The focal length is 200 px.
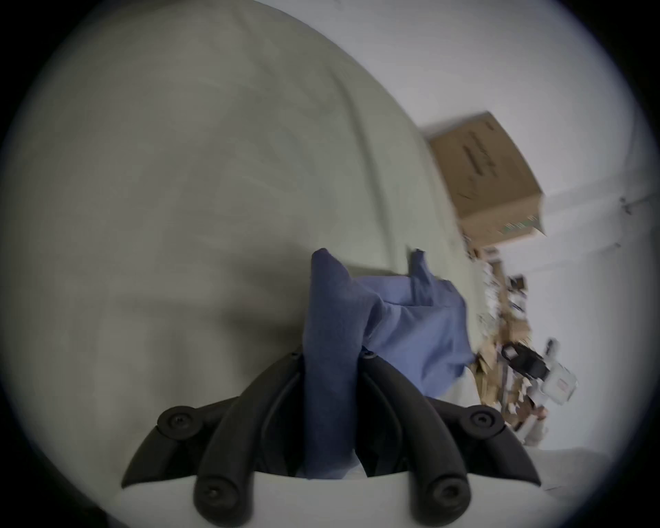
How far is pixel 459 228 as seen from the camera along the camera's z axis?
0.743 m

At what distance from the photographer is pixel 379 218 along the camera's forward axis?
9.08 inches

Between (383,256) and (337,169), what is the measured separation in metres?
0.110

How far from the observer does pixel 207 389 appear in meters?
0.076

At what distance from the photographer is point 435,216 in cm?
44.4

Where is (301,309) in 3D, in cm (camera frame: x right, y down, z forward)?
(-1.9, 3.1, 13.0)

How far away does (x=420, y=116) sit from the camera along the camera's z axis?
0.825 meters

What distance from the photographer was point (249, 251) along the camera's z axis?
11.4cm

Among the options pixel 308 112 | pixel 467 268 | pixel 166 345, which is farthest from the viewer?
pixel 467 268

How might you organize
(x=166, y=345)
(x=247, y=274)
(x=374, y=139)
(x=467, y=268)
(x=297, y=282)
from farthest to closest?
(x=467, y=268), (x=374, y=139), (x=297, y=282), (x=247, y=274), (x=166, y=345)

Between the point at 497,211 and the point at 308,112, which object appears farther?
the point at 497,211

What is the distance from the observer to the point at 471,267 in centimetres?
79.3

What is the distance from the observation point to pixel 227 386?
0.083 metres

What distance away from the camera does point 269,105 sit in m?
0.149

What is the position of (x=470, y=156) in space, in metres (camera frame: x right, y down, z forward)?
(0.759, -0.587, 0.774)

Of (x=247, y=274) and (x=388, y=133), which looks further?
(x=388, y=133)

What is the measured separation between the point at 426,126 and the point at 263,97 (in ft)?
3.880

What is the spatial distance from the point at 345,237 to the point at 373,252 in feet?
0.139

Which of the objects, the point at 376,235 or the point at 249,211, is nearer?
the point at 249,211

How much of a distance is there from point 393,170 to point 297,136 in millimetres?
209

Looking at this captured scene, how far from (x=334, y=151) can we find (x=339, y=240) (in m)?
0.114

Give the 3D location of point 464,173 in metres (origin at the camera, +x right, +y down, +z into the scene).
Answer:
(0.707, -0.485, 0.801)

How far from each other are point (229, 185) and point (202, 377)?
11.7cm
